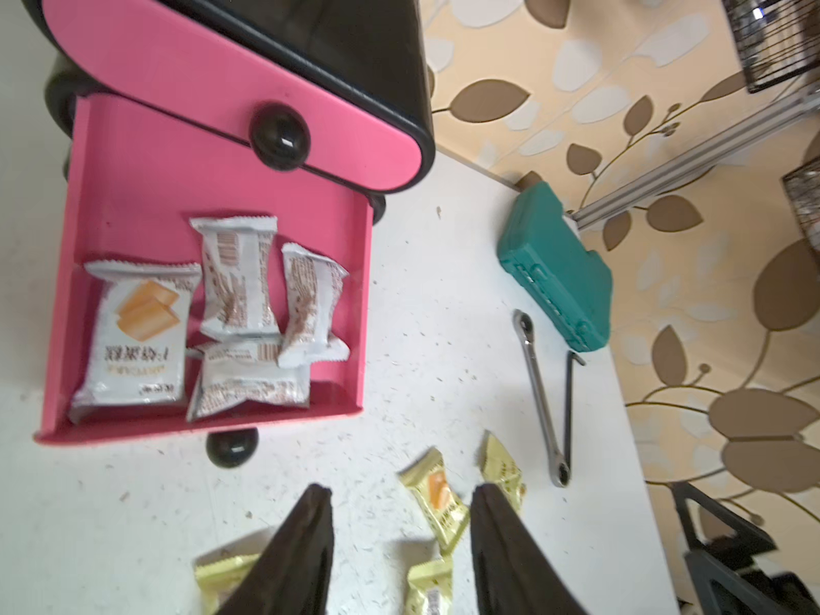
Q1. Tapping the white packet at (x=236, y=238) on its right edge sends it which way, away from the centre or toward the centre of the image? Answer in JSON.
A1. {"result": "away from the centre"}

Q2. To drop the orange biscuit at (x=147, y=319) out of the shot soonest, which way should the camera pan, right or left? Answer in JSON.
A2. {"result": "right"}

Q3. Should the operator aim the camera further left or right to frame the white packet at (x=236, y=238) in the middle? Answer in JSON.
A3. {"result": "left"}

Q4. If you swept your gaze across the photo from one side edge to the other, which edge, right or left, should you start from to reach the orange biscuit as late as possible? Answer in JSON.
A4. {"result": "right"}

